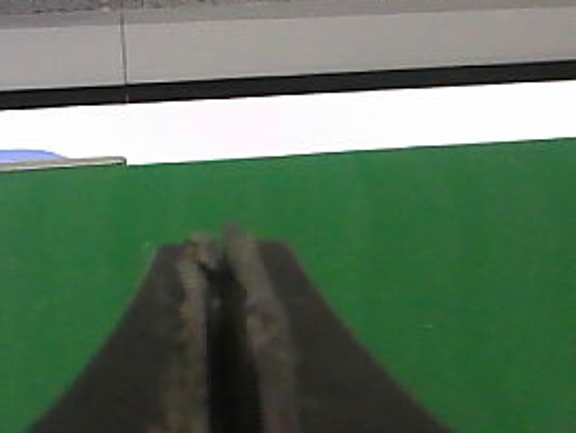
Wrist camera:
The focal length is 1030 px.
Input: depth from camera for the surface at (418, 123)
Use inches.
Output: about 21.3 in
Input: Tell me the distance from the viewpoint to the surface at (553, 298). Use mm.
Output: about 315 mm
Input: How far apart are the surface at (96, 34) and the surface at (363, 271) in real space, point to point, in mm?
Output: about 290 mm
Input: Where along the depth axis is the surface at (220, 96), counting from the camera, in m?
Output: about 0.590 m
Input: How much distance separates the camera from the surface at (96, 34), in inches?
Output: about 22.0 in
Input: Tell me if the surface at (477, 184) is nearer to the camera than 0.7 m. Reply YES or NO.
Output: YES
